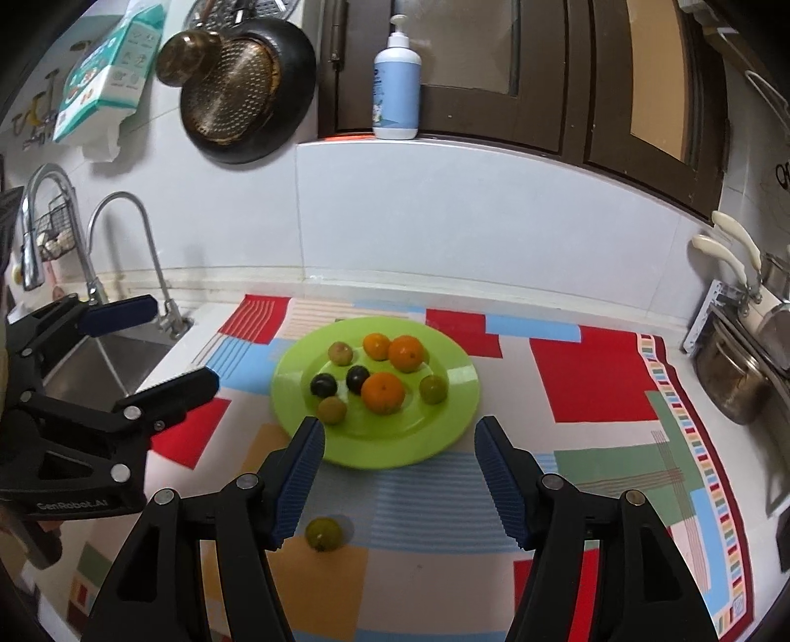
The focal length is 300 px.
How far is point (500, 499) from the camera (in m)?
0.083
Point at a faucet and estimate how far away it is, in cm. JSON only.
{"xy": [151, 243], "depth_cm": 31.6}
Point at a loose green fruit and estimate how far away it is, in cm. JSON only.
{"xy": [323, 534], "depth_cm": 17.6}
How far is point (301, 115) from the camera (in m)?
0.289
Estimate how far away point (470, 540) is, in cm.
19.4
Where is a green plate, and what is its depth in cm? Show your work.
Location: (459, 390)
Edge pixels: (269, 392), (480, 392)
Size in pixels = 480 − 269 = 211 px
Real size ≈ 21.3 cm
Depth = focal length × real size ÷ size in pixels = 300 × 21.3 ÷ 211 = 30.3 cm
